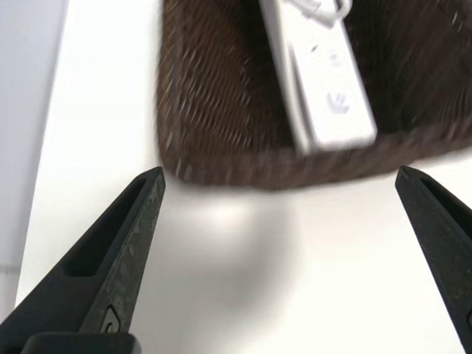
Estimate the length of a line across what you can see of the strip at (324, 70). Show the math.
Physical size ≈ 5.8 cm
Edge pixels: (278, 79), (356, 64)
Size in the image = √((356 − 278)² + (79 − 64)²) = 79 px
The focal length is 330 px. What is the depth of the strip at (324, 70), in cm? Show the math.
Depth = focal length × physical size ÷ size in the image = 330 × 5.8 ÷ 79 = 24.2 cm
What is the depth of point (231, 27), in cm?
31.9
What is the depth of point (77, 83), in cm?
39.0
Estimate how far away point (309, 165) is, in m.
0.170
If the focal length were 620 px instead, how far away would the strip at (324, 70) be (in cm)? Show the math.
Depth = focal length × physical size ÷ size in the image = 620 × 5.8 ÷ 79 = 45.5 cm
